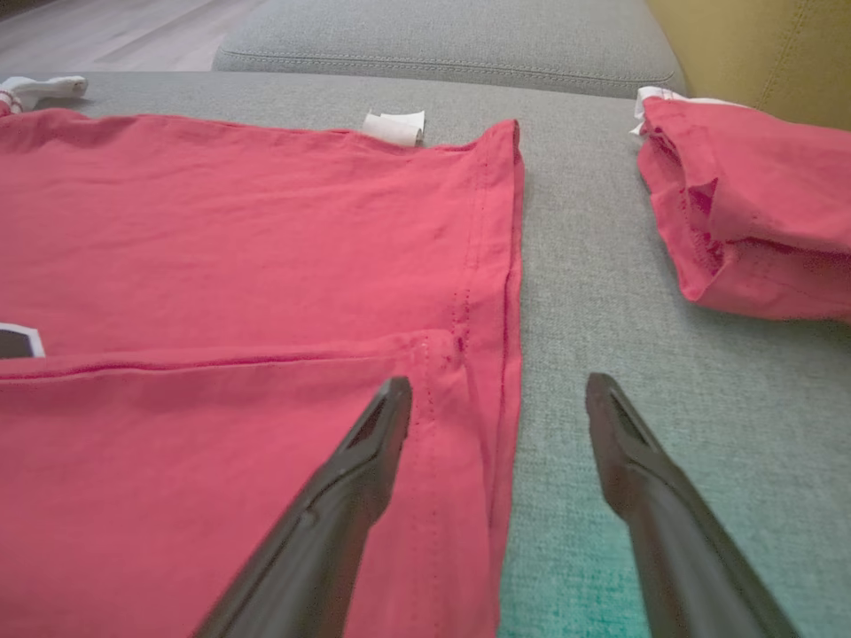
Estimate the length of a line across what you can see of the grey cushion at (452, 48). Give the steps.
True size ≈ 50.1 cm
Opposite edges: (220, 48), (669, 48)
Size in the image = 669 - 220 = 449 px
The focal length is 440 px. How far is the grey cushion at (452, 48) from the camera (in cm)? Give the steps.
Depth = focal length · true size / size in the image = 440 · 50.1 / 449 = 49.1 cm
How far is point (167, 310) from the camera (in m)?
0.143
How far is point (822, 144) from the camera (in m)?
0.175
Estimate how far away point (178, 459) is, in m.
0.116
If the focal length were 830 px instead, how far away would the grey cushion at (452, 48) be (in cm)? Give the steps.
Depth = focal length · true size / size in the image = 830 · 50.1 / 449 = 92.6 cm
